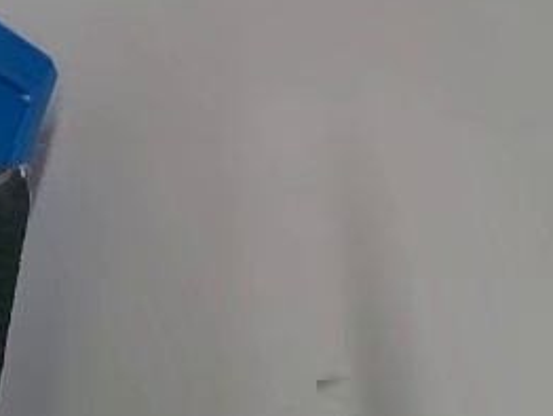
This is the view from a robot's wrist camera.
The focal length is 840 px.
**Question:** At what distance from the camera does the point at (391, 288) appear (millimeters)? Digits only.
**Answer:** 256

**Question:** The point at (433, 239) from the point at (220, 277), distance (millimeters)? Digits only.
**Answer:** 68

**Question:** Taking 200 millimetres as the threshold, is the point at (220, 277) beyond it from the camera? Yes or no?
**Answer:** yes

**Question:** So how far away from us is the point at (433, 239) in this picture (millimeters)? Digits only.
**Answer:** 265

